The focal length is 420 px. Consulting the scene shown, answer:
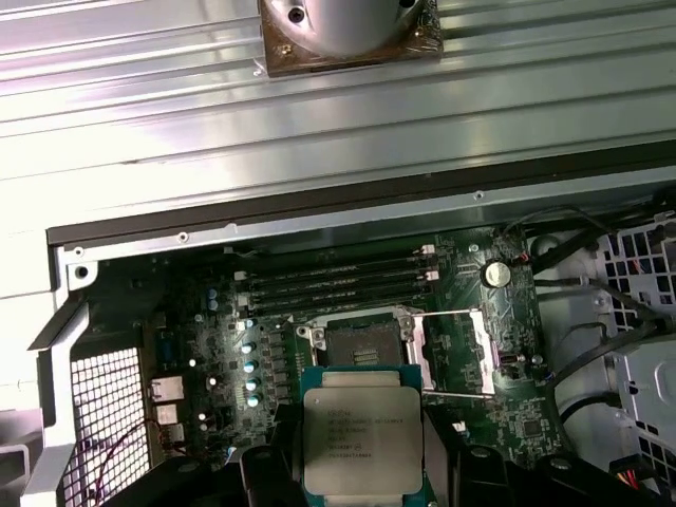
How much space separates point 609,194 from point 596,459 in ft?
0.704

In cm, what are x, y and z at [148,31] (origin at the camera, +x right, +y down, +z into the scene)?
(-17.7, -21.3, 38.6)

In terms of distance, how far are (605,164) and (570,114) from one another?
0.212 metres

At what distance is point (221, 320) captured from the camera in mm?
338

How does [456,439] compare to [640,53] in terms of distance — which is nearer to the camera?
[456,439]

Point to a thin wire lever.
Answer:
(456,394)

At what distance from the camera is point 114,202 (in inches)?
14.82

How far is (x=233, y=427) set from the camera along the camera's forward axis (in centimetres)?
33.0

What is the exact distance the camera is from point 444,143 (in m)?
0.371

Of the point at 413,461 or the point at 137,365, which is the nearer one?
the point at 413,461

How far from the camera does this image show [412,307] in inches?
13.11

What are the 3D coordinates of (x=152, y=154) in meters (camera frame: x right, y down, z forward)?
(-0.169, -0.095, 0.379)

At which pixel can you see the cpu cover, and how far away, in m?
[456,354], 0.331 m

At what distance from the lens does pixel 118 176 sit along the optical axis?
37.8 centimetres

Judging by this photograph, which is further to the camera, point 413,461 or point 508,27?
point 508,27

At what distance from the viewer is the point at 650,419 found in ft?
0.808

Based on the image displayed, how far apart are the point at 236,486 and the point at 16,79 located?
45.4cm

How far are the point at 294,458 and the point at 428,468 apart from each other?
4.4 cm

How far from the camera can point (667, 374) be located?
24.8 cm
